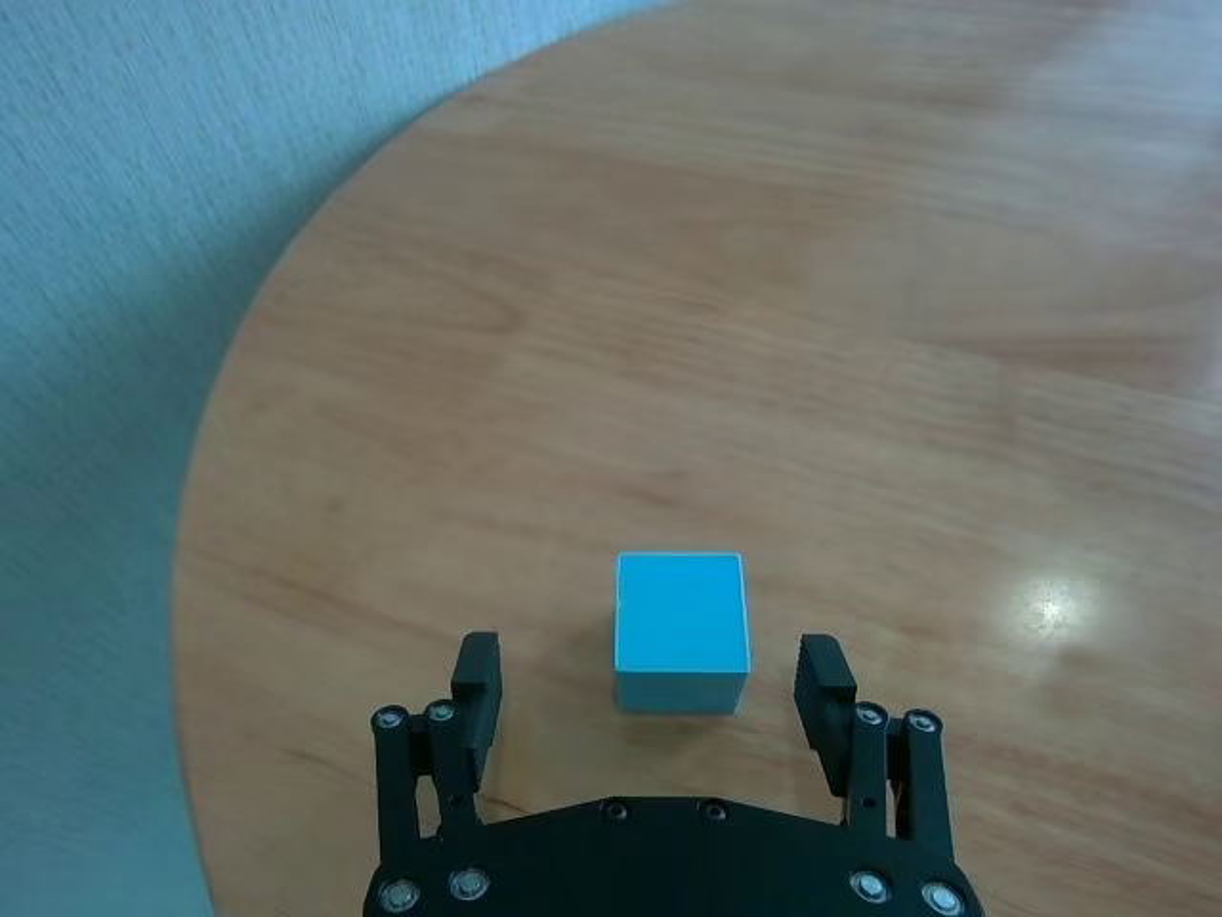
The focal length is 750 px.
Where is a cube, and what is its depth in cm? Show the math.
Position in the image: (680, 602)
Edges: (682, 553), (682, 713)
Span in pixels = 713 - 553 = 160 px
Actual span ≈ 4.1 cm
Distance = focal length × actual span / span in pixels = 750 × 4.1 / 160 = 19.2 cm
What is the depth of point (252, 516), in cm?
23.2
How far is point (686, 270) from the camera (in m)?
0.289
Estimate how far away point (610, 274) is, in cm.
29.0
